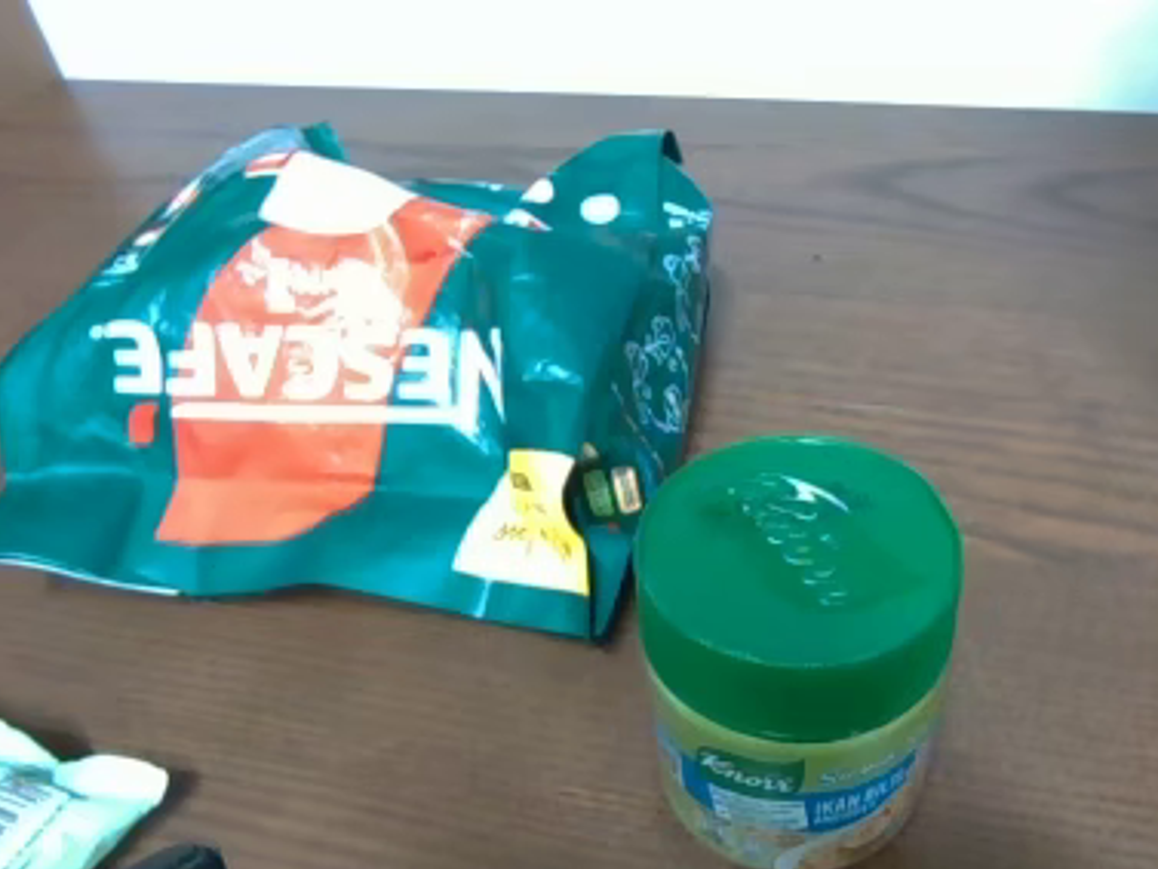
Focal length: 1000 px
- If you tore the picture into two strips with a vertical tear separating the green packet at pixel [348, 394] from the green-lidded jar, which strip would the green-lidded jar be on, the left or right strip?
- right
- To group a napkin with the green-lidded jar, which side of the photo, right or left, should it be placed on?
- right
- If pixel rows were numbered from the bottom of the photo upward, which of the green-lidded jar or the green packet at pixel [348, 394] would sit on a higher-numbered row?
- the green packet
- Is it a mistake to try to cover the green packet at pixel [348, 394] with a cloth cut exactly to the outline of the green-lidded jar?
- yes
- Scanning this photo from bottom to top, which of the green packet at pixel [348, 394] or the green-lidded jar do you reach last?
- the green packet
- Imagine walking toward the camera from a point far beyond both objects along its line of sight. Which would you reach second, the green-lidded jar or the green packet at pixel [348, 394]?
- the green-lidded jar
